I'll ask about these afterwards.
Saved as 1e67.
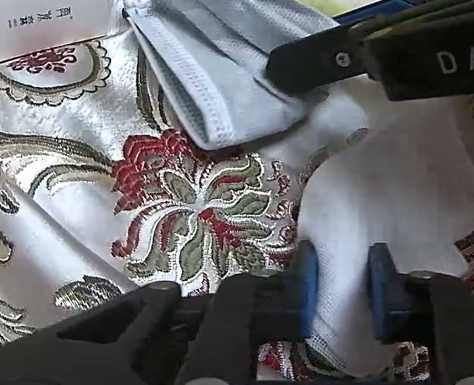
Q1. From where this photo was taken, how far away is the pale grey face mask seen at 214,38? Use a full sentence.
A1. The z-distance from the camera to the pale grey face mask seen at 214,38 is 7.0 inches.

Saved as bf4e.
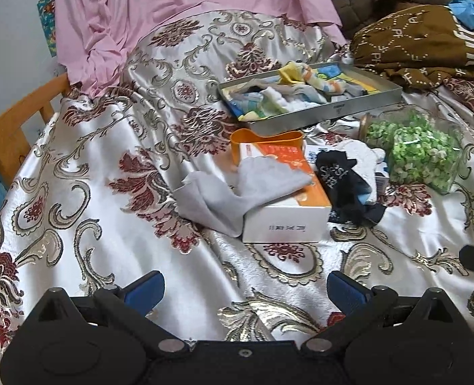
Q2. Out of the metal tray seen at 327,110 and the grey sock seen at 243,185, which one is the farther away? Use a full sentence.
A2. Seen from the camera, of the metal tray seen at 327,110 and the grey sock seen at 243,185 the further one is the metal tray.

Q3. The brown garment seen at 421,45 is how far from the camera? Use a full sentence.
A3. The brown garment seen at 421,45 sits 15.7 inches from the camera.

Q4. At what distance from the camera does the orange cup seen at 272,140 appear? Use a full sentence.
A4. The orange cup seen at 272,140 appears at a camera distance of 13.1 inches.

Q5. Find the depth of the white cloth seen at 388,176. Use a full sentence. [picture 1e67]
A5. The white cloth seen at 388,176 appears at a camera distance of 6.3 inches.

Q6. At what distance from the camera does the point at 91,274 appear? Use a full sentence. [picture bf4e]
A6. In camera coordinates, the point at 91,274 has a depth of 6.9 inches.

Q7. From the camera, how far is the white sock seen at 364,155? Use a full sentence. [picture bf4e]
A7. In camera coordinates, the white sock seen at 364,155 has a depth of 10.9 inches.

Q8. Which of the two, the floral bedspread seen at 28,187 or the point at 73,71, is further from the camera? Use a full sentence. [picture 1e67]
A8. Seen from the camera, of the floral bedspread seen at 28,187 and the point at 73,71 the further one is the point at 73,71.

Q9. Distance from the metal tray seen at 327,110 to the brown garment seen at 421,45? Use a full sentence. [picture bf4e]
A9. Taking depth into account, the brown garment seen at 421,45 and the metal tray seen at 327,110 are 13.8 inches apart.

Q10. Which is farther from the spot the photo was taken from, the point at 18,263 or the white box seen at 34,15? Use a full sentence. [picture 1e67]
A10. Of the point at 18,263 and the white box seen at 34,15, the one with the larger depth is the white box seen at 34,15.

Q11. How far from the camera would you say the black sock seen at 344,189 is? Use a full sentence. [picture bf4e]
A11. Seen from the camera, the black sock seen at 344,189 lies at a depth of 8.9 inches.

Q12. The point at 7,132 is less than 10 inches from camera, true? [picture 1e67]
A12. yes

